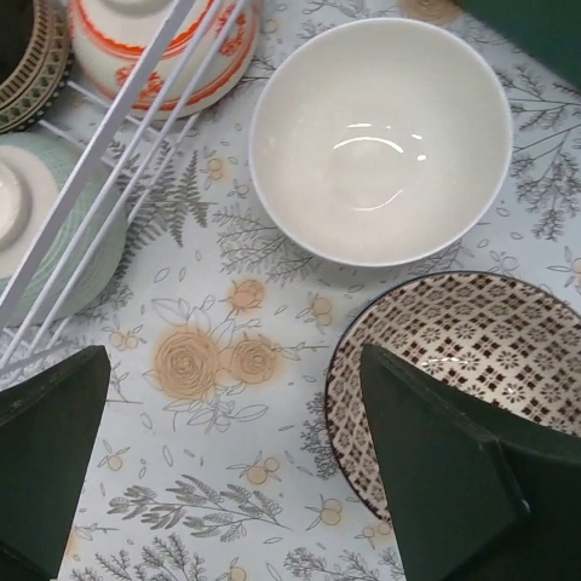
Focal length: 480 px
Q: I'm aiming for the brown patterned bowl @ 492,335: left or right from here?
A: Right.
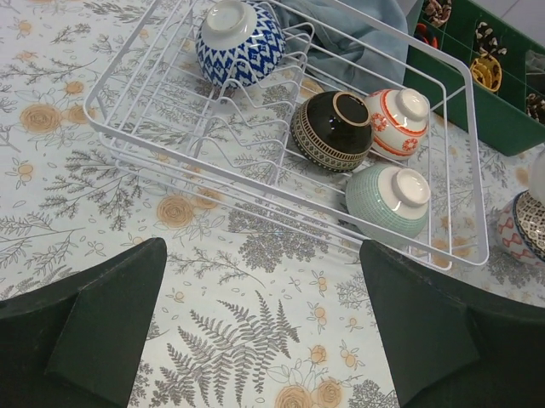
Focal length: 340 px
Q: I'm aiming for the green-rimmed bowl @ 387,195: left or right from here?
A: Right.
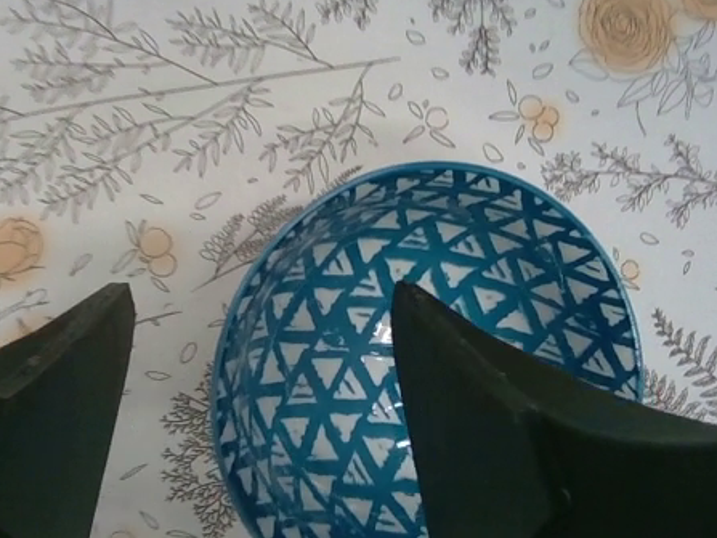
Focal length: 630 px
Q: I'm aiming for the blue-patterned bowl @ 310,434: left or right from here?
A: Right.
